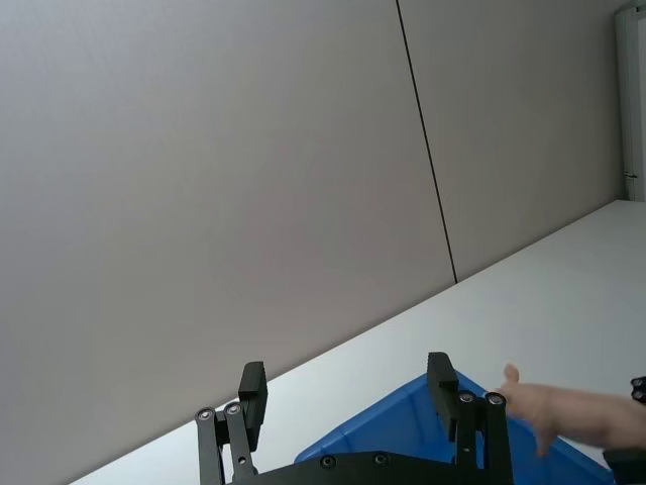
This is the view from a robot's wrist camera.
### For this image, determine the depth of point (83,159). Answer in a sentence.
Point (83,159) is at a depth of 46 cm.

### Check whether the distance from the camera to point (196,221) exceeds 100 cm.
no

### How far is point (170,264) from me, looking through this camera? Answer in a sentence.
The distance from the camera to point (170,264) is 52 cm.

### Which of these two is further from the camera: point (162,153), point (477,199)? Answer in a sentence.
Depth comparison of point (162,153) and point (477,199): the farther is point (477,199).

### Next: depth of point (615,99) minus depth of point (327,34). Answer in a sentence.
With point (327,34) set to zero depth, point (615,99) sits at 21 cm.

### Length of the straight line joining point (83,159) and point (162,153)? Tell me briefly.
Straight-line distance, point (83,159) to point (162,153): 9 cm.

